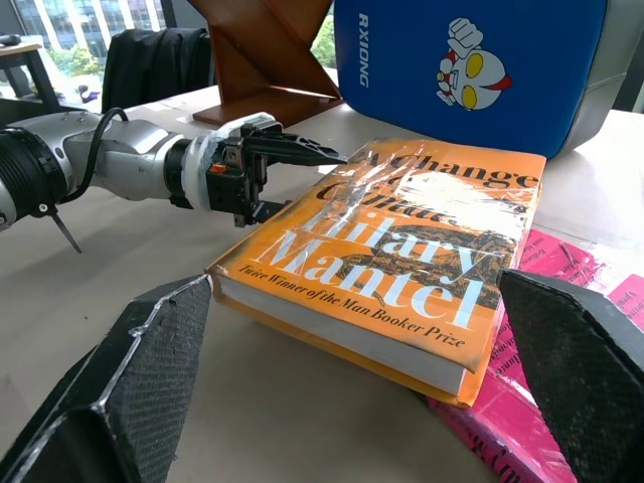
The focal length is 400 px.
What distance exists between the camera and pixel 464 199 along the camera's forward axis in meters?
0.24

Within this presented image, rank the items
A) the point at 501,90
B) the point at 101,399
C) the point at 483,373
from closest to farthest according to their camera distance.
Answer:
the point at 101,399, the point at 483,373, the point at 501,90

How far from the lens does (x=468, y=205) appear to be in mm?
235

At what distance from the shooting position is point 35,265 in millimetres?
319

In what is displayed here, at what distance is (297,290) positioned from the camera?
0.19 metres

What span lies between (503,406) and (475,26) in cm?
36.3

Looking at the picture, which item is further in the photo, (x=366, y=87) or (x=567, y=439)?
(x=366, y=87)

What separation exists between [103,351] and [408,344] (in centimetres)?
11.7

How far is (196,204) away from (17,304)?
14.8 centimetres

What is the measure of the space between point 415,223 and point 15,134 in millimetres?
278

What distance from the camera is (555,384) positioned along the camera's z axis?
0.07 meters

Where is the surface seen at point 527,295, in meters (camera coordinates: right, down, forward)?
(0.046, 0.012, 0.087)

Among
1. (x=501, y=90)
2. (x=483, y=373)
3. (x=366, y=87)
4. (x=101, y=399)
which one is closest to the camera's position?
(x=101, y=399)

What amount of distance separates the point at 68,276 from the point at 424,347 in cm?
27.9

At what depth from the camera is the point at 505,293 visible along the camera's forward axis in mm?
98

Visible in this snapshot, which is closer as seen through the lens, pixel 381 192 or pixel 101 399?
pixel 101 399

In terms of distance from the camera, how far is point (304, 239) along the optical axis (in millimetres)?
223

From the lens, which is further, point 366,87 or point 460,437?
point 366,87

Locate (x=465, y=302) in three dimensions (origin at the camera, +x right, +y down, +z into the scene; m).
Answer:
(0.064, 0.026, 0.170)

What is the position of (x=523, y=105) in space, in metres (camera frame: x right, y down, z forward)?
(0.203, -0.133, 0.386)

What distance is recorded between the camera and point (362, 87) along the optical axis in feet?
1.78

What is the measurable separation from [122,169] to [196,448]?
0.20 metres

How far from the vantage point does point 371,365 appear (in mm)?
176
